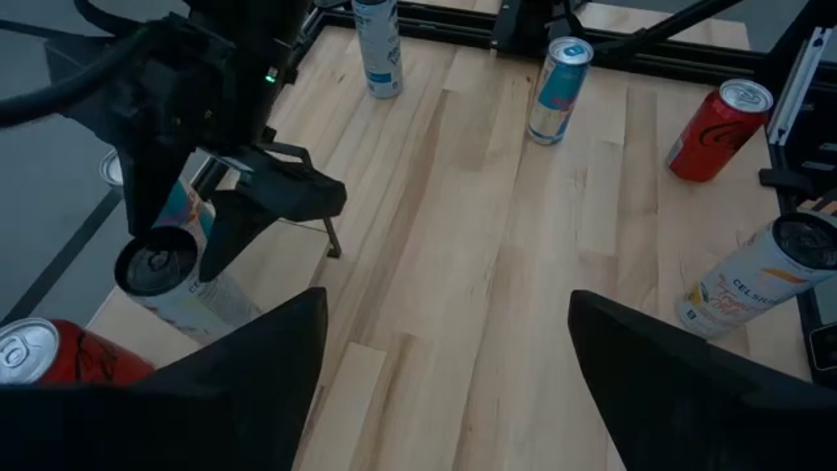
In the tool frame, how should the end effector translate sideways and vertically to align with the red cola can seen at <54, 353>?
26.2 centimetres left / 11.6 centimetres down
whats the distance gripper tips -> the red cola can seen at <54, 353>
around 32.1 centimetres
